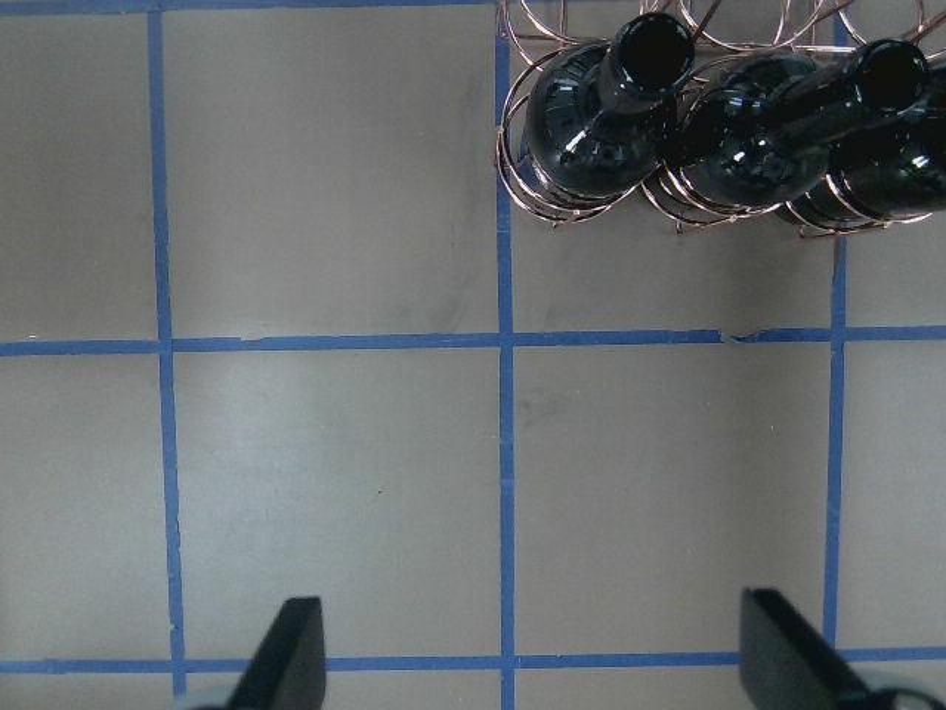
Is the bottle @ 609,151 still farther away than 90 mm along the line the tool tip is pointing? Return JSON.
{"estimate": true}
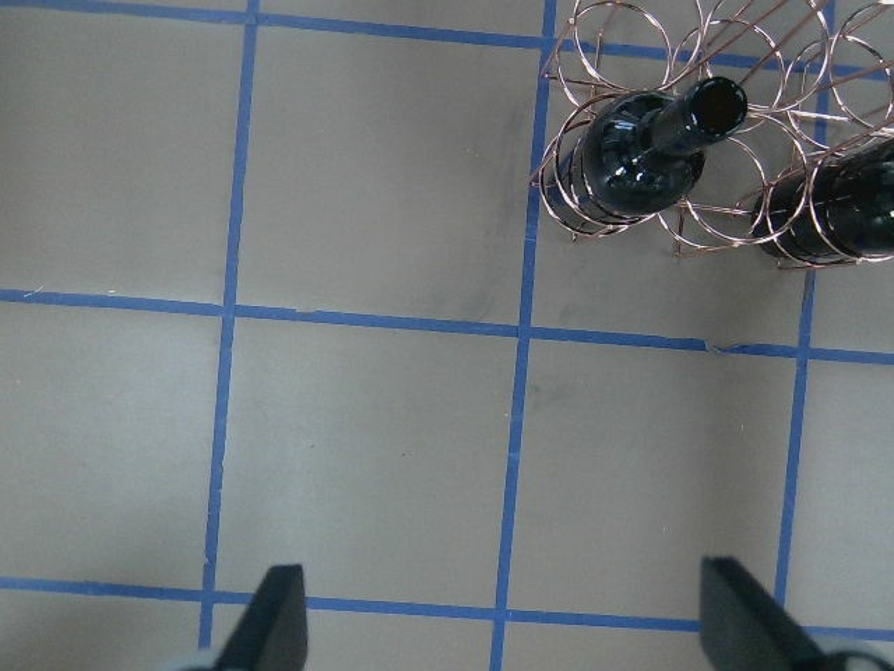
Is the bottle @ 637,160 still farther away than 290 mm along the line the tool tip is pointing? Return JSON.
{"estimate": false}
